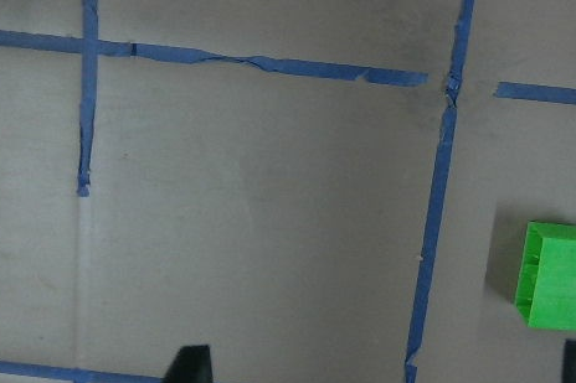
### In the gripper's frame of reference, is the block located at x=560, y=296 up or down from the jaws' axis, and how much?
Shift 6 centimeters down.

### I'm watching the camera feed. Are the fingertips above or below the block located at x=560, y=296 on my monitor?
The fingertips appear below the block located at x=560, y=296 in the camera image.

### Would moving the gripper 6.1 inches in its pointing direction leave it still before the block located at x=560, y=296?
yep

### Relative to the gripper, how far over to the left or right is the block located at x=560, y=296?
13 centimeters to the right, roughly.

